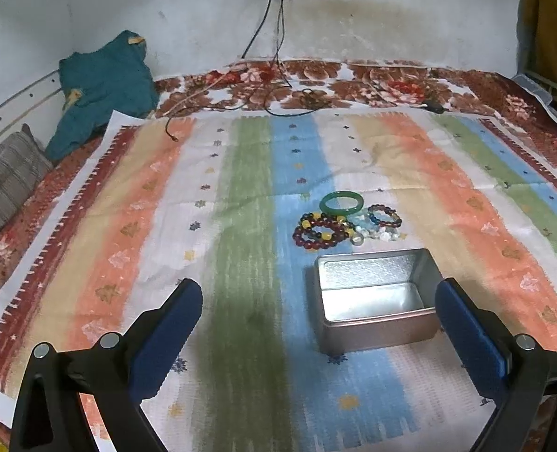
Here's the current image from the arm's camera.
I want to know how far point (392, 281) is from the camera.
around 35.6 centimetres
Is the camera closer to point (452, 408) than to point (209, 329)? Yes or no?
yes
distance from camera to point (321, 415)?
around 23.9 centimetres
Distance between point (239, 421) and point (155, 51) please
around 125.0 centimetres
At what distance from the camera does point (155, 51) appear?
around 95.3 centimetres
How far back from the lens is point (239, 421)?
around 24.3 centimetres
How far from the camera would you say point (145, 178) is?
around 58.9 centimetres
